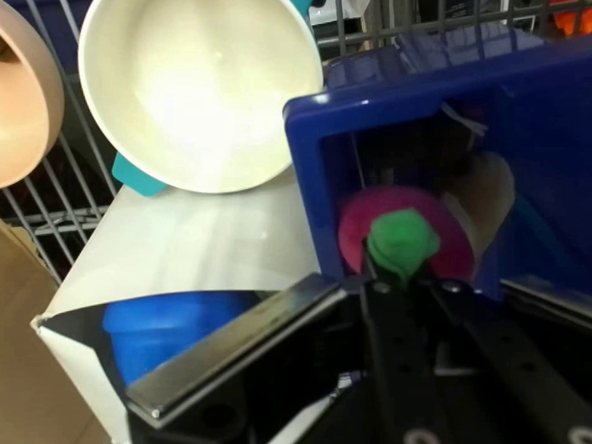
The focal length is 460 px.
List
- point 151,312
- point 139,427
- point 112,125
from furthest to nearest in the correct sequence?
point 112,125
point 151,312
point 139,427

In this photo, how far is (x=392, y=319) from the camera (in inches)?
4.10

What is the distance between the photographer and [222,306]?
0.218m

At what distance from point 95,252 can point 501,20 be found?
0.875 feet

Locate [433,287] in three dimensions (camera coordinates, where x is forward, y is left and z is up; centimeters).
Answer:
(12.9, -3.9, -1.9)

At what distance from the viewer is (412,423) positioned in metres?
0.071

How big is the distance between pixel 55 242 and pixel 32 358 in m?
0.091

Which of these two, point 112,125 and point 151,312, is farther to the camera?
point 112,125

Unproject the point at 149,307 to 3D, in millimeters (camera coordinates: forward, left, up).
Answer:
(219, 69, -41)

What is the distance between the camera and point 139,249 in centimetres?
25.1

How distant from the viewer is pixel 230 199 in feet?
0.894

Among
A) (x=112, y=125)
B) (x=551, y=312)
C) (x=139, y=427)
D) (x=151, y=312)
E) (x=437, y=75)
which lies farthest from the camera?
(x=112, y=125)

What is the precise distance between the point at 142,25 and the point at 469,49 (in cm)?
17.8

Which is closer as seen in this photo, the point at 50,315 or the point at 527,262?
the point at 50,315

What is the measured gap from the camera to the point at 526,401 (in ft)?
0.247

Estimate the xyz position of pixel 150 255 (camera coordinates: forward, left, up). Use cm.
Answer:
(24.4, 7.6, -1.8)

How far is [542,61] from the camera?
5.99 inches

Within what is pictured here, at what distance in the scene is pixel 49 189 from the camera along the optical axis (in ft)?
1.160

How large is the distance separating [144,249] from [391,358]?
0.188 meters

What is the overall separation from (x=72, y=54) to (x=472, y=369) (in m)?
0.300

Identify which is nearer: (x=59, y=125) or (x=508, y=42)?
(x=508, y=42)

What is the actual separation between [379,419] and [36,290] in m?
0.376

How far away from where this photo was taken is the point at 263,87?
0.289 metres
